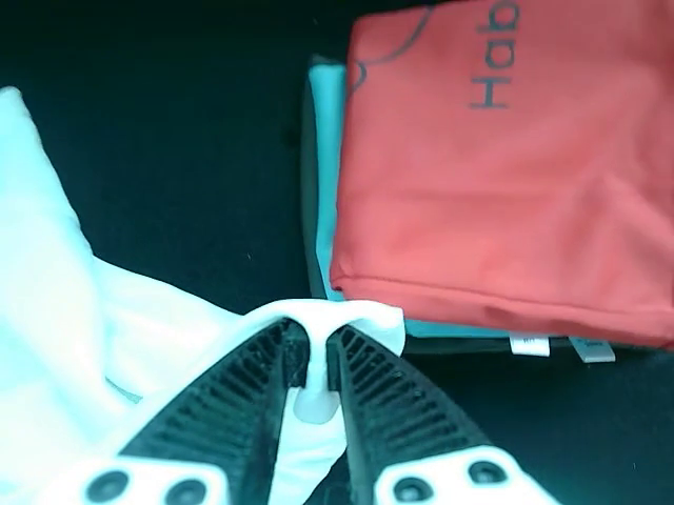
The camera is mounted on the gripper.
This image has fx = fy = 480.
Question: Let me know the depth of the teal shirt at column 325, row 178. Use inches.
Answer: 8.8

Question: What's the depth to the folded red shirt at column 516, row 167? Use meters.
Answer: 0.187

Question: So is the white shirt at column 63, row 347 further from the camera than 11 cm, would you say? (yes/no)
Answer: yes

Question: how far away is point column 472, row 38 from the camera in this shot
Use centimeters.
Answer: 20.7

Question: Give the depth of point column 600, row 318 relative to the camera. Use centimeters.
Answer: 17.3

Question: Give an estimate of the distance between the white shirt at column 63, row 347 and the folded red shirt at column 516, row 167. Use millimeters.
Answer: 213

